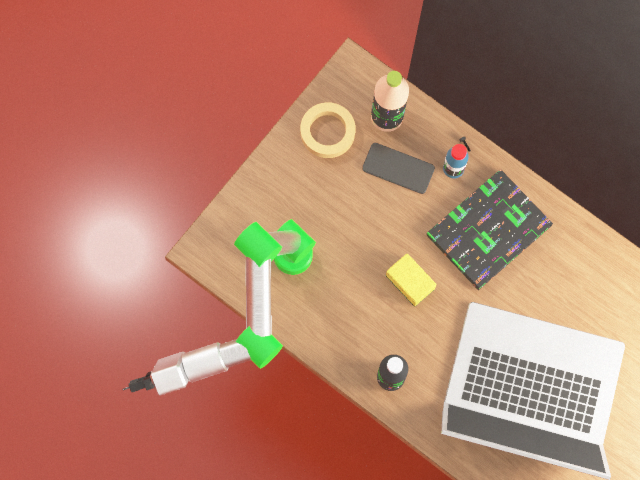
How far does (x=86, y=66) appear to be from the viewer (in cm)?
447.6

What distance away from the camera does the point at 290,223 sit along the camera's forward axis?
127.47 inches

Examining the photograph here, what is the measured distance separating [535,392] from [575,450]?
165 millimetres

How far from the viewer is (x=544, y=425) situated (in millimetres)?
3266

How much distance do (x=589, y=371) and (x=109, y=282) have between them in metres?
1.498

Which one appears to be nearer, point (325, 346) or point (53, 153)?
point (325, 346)

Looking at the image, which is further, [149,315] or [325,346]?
[149,315]

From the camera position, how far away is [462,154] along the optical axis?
3.316 metres

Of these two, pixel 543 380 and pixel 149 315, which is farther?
pixel 149 315

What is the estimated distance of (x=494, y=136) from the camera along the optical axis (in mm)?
4403

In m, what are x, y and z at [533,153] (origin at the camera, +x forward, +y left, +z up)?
(4.320, -0.562, 0.228)

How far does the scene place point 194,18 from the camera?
452.4cm

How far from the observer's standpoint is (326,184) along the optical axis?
3.406 meters

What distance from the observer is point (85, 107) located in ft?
14.577

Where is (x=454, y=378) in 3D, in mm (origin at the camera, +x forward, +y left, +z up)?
(3288, -269, -277)

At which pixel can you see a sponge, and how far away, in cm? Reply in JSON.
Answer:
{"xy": [410, 280], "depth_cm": 331.5}

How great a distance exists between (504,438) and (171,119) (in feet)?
5.478

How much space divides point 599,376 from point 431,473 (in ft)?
3.255
